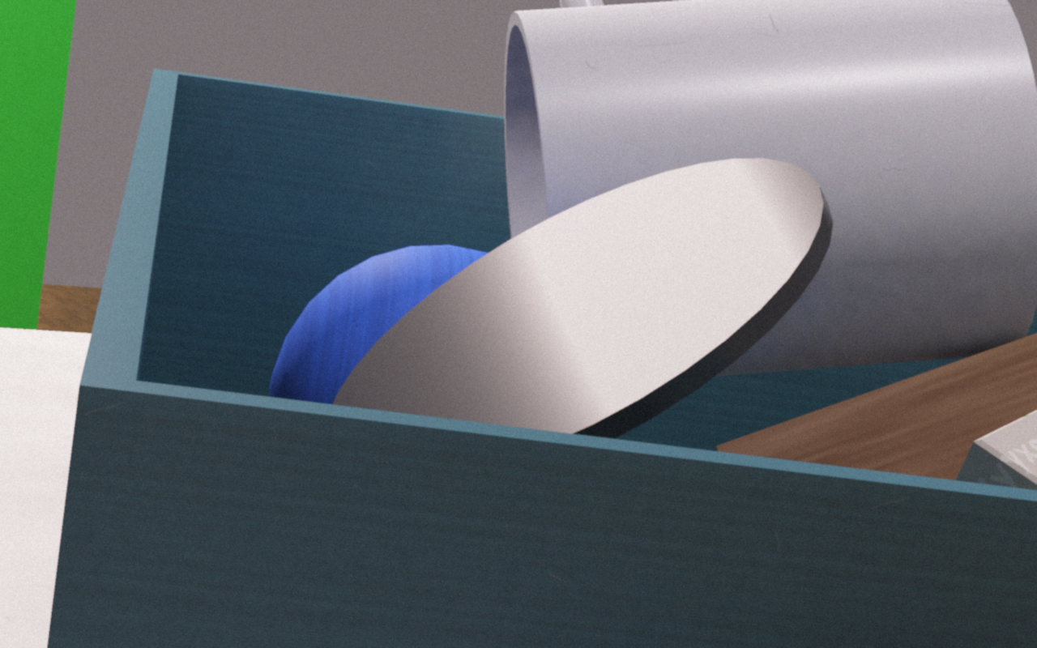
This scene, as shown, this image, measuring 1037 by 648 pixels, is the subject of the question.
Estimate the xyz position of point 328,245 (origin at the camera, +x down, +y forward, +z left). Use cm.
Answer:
(-2.0, 71.3, 4.9)

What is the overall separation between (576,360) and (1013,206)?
17.7 centimetres

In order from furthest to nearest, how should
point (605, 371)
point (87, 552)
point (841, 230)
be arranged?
point (841, 230)
point (605, 371)
point (87, 552)

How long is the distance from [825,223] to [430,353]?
7.7cm

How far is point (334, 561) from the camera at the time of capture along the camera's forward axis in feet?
1.056

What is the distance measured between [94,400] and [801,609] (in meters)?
0.088

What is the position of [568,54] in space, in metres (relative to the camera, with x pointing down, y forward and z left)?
(-0.059, 0.602, -0.011)

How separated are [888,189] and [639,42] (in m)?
0.064

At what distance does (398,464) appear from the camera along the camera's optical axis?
32.1cm

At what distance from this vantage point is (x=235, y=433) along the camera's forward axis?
1.043 feet

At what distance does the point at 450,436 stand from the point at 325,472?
0.015 m

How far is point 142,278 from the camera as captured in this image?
392mm

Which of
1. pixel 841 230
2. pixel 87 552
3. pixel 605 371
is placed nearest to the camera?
pixel 87 552

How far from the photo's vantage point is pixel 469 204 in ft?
2.345

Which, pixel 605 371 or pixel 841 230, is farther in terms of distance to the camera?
pixel 841 230

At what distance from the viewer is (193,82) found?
2.300 ft

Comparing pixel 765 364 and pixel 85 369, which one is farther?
pixel 765 364

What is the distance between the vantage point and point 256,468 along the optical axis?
0.319 metres

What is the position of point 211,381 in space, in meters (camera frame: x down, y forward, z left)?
(0.015, 0.716, 0.080)

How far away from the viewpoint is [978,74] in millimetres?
603

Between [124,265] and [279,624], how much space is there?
0.094m

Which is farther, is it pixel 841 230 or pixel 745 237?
pixel 841 230

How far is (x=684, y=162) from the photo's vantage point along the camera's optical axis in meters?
0.592
